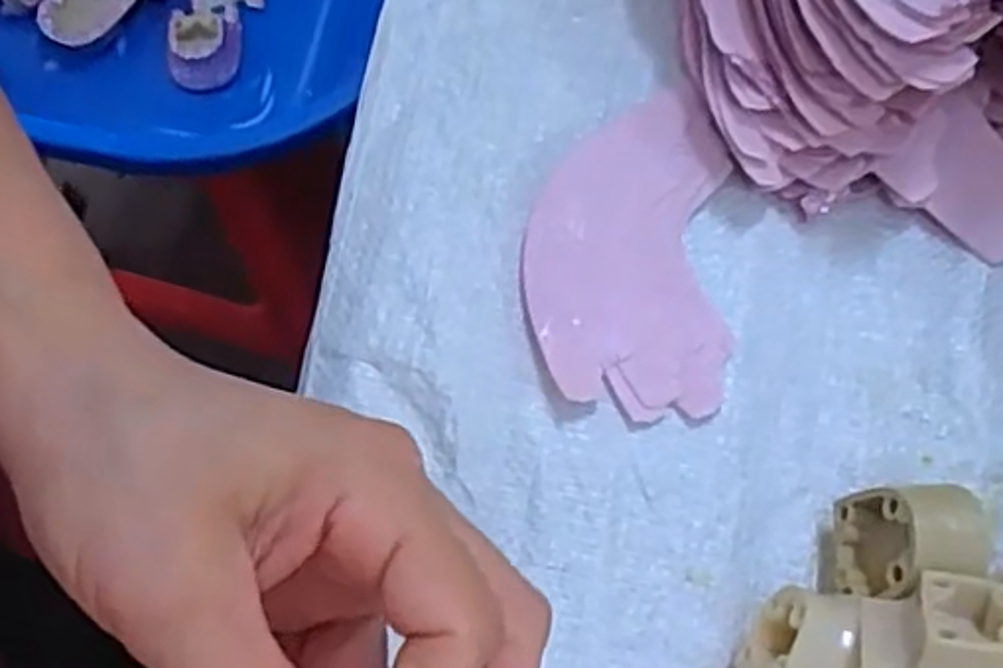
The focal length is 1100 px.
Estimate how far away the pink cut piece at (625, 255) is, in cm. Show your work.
Opposite edges: (655, 95), (655, 423)
True span ≈ 11.3 cm
Apparent span = 423 − 95 = 328 px
Depth = focal length × true span / apparent span = 1100 × 11.3 / 328 = 37.9 cm
